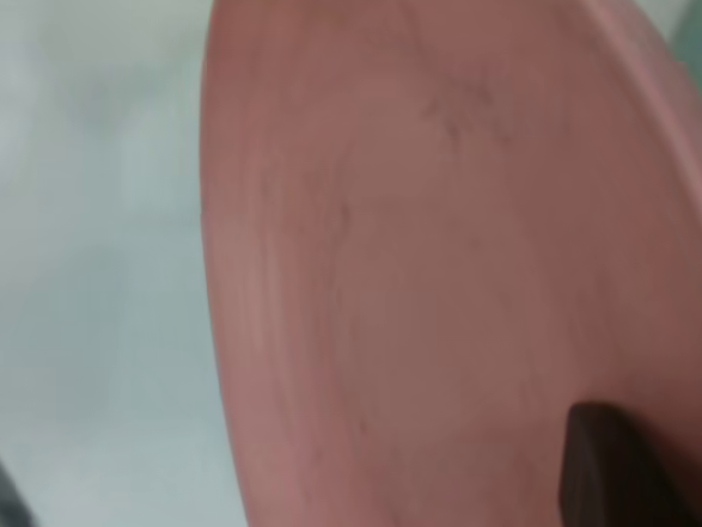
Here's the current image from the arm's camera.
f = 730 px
Input: I'd like the distance from the camera to the spot at [197, 51]. No need to be exact. Don't use digits.
Output: Thirty-seven centimetres
Input: How far away from the viewer does the spot at [2, 237] sit? No need to be exact. Don't use digits.
Output: Thirty-four centimetres
Input: What is the true 3D distance from the spot at [197, 51] to the spot at [44, 304]? No need to be exact. Don't use digits.
Output: Fourteen centimetres
Input: Give me the range from the camera to the spot at [209, 472]. No need to be exact. Don't use digits.
Output: Thirty-one centimetres
Input: How far away from the viewer does the spot at [52, 40] sit? No need to be exact. Don't use digits.
Output: Thirty-seven centimetres
Input: The spot at [128, 521] and the spot at [58, 91]: distance? No need to be exact. Don't use digits.
Output: Twenty-one centimetres
Input: between the spot at [128, 521] and the spot at [58, 91] which is further from camera
Output: The spot at [58, 91]
Input: Check: the spot at [44, 304] nearer than 70 centimetres to camera? (yes/no)
Output: Yes
